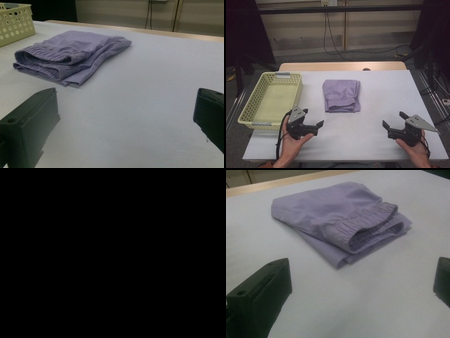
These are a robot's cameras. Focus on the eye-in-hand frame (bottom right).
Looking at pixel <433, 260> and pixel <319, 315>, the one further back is pixel <433, 260>.
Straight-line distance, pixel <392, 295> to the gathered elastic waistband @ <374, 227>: 10.1 centimetres.
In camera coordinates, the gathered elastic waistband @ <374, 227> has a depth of 23.1 centimetres.
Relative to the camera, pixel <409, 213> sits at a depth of 31.1 centimetres.
